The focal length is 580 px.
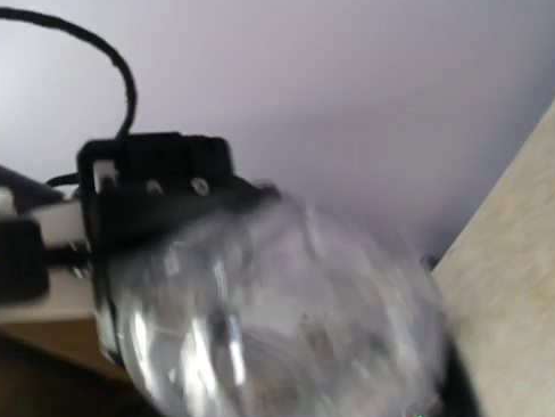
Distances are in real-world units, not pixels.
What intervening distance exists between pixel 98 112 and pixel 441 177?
50.2 centimetres

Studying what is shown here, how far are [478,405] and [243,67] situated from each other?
0.511 metres

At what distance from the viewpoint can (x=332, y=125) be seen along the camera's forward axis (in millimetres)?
795

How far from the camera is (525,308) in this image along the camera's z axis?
625 mm

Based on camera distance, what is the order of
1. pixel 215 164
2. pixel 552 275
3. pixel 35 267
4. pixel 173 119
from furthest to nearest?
pixel 173 119
pixel 552 275
pixel 215 164
pixel 35 267

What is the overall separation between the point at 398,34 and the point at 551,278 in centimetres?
36.2

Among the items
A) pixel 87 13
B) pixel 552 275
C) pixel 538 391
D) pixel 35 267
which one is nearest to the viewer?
pixel 35 267

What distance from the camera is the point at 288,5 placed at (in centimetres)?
71.3

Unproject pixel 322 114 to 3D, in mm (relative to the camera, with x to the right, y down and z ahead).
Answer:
(61, -129, 787)

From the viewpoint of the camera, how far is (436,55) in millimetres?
747

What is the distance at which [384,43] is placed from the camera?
29.08 inches

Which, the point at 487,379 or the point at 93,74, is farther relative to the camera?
the point at 93,74

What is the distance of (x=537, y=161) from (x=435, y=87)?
0.560ft

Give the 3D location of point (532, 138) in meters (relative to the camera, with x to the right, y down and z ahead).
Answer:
(0.347, -0.094, 0.745)

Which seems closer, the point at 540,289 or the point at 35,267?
the point at 35,267

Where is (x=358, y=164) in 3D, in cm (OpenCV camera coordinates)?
(11.6, -6.3, 82.5)

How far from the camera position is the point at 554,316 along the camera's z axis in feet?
1.889

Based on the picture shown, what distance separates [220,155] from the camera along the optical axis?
27.0cm

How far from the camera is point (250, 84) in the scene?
76.6 cm

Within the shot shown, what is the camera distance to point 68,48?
0.739 metres

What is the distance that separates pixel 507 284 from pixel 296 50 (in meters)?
0.399

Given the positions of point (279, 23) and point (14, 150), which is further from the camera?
point (14, 150)

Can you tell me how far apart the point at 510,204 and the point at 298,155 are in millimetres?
298
